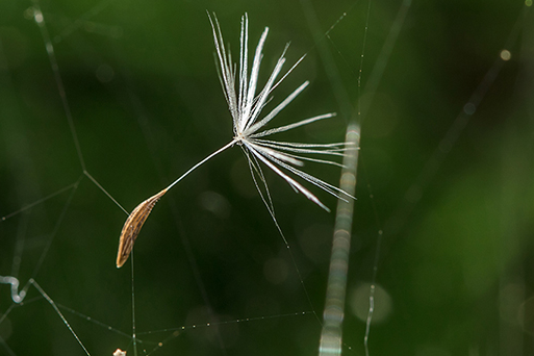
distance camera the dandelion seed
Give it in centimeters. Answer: 4.1
